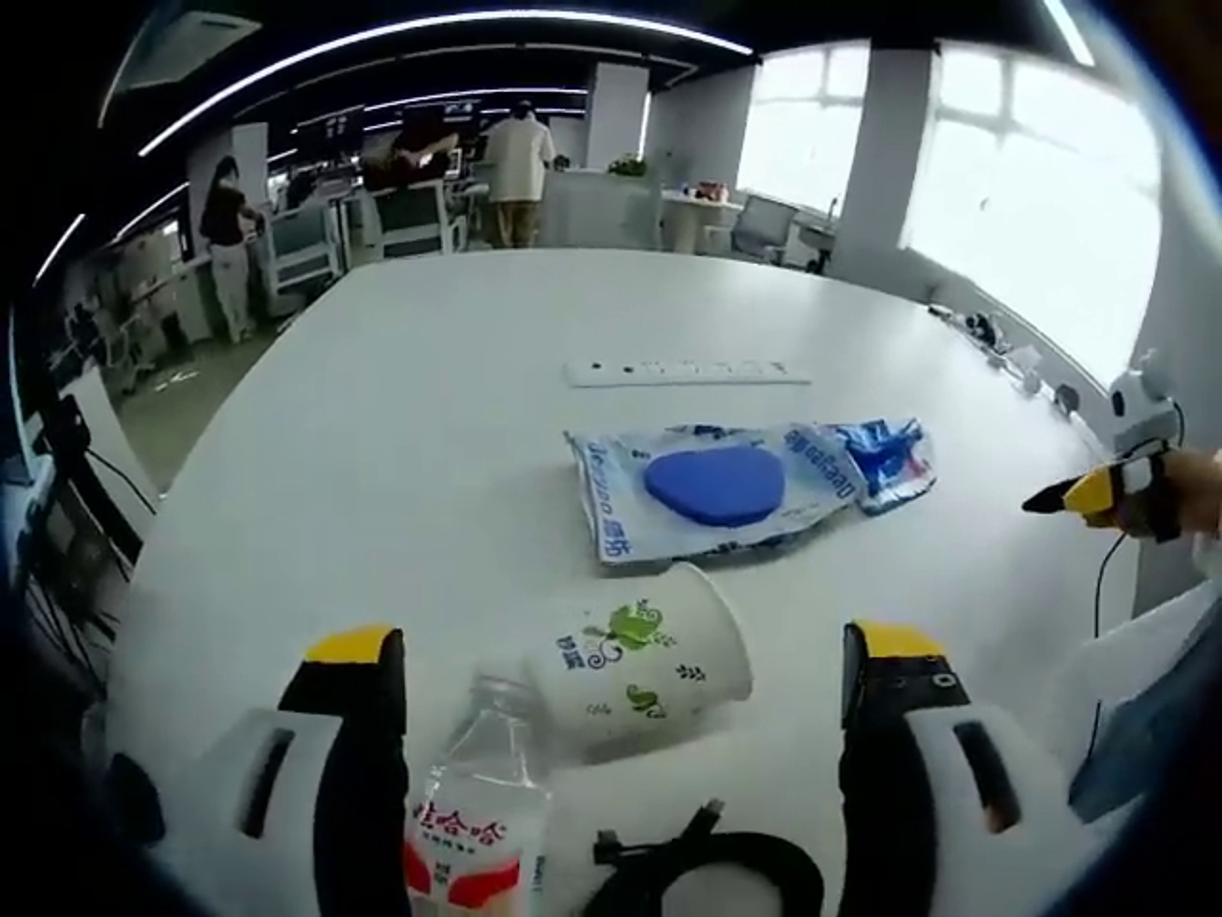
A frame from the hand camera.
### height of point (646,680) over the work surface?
2.1 inches

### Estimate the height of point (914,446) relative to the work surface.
0.8 inches

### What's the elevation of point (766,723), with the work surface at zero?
0.0 inches

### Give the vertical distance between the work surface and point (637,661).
2.2 inches

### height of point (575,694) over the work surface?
2.1 inches

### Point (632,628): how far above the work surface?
2.3 inches

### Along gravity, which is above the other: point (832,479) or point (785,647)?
point (832,479)

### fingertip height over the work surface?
3.4 inches

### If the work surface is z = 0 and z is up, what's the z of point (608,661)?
2.2 inches

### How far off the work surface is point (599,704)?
2.1 inches

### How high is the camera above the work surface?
8.1 inches

